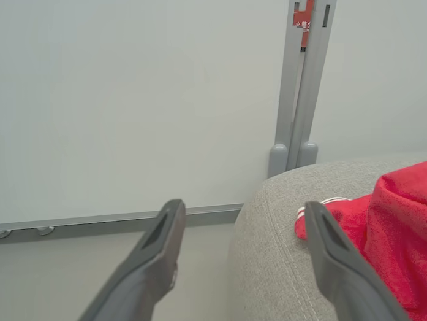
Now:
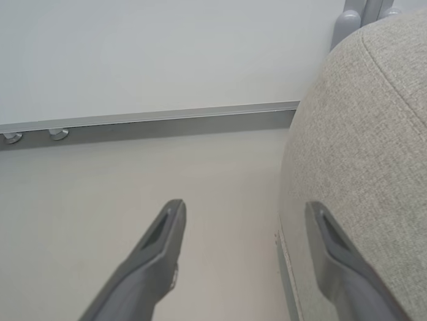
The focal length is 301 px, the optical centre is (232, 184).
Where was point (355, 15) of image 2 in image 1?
[283, 147]
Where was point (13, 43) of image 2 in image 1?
[23, 164]
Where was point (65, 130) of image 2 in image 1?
[50, 226]
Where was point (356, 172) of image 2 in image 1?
[255, 276]
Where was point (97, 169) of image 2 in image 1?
[79, 262]
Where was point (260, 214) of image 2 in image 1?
[217, 299]
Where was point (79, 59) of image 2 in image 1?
[75, 175]
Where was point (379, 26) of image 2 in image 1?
[275, 182]
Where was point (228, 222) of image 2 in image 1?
[191, 307]
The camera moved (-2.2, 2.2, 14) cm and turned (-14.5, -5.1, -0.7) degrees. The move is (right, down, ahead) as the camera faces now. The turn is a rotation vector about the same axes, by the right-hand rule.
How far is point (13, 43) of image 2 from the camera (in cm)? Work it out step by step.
Match in image 1: (23, 164)
Lens distortion: too large to triangulate
Depth by eye: about 44.9 cm
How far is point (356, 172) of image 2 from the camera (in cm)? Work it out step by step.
Match in image 1: (255, 276)
Lens distortion: small
With the camera's turn undone = (255, 276) rotated by (14.5, 5.1, 0.7) degrees = (280, 198)
Parallax in x = 280 - 356 = -76 px
Pixels from centre = 280 - 232 = 48 px
Depth = (focal length * move right - pixels from centre * move ahead) / parallax = (301 * (-2.2) - 48 * 14) / (-76) = (-662.2 - 672) / (-76) = -1334.2 / (-76) = 17.6 cm
